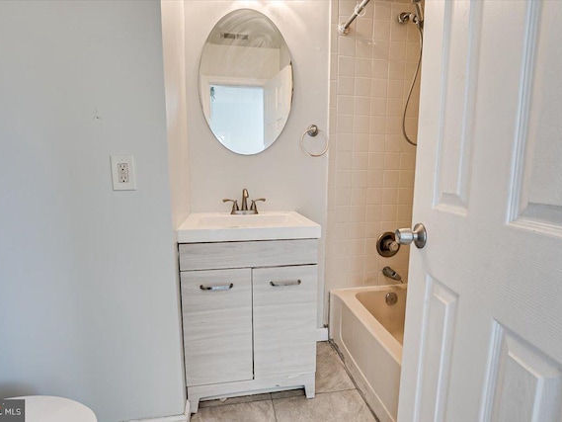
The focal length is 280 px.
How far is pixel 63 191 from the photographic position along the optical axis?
994 millimetres

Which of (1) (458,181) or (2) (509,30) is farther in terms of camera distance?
(1) (458,181)

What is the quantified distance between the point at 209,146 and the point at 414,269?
1.26 meters

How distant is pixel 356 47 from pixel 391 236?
1.14 meters

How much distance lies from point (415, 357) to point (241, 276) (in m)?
0.72

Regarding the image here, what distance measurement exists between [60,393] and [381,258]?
1.81m

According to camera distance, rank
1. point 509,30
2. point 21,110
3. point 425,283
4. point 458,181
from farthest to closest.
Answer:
point 21,110, point 425,283, point 458,181, point 509,30

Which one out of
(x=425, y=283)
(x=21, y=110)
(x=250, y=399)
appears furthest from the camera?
(x=250, y=399)

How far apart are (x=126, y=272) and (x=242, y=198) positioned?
77cm

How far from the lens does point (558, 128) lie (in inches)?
17.4

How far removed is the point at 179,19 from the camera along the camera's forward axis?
4.59 feet

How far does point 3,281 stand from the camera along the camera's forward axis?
1000 mm

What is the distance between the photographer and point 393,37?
68.1 inches

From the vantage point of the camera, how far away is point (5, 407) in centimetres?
82

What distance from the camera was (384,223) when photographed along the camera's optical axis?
6.21 feet

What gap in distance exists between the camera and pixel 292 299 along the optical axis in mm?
1321

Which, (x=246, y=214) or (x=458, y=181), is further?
(x=246, y=214)

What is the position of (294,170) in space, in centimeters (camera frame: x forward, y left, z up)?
(175, -8, 25)

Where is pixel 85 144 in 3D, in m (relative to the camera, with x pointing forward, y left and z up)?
(0.99, 0.70, 0.24)

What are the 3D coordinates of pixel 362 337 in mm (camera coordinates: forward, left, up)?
(1490, -425, -660)

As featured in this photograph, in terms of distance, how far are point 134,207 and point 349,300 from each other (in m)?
1.33

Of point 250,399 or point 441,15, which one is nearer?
point 441,15

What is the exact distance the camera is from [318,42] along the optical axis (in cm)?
167
